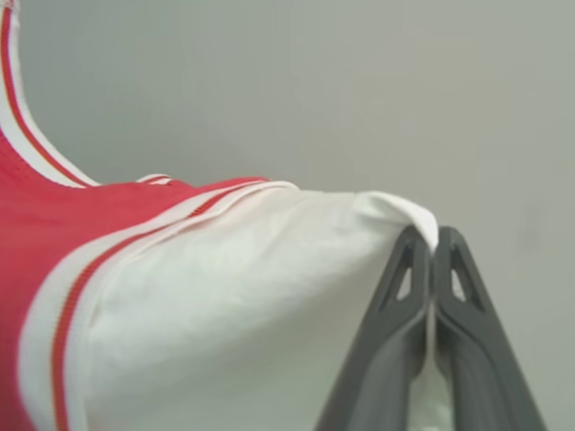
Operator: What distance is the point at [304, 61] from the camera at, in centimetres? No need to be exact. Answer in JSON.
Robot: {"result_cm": 47}
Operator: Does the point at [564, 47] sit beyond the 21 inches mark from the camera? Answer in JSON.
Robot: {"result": false}
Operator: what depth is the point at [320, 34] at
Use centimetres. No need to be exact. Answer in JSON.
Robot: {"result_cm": 45}
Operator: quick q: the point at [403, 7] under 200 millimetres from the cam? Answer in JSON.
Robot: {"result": false}
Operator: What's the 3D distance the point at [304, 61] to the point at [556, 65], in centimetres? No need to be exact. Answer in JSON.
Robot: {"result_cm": 24}
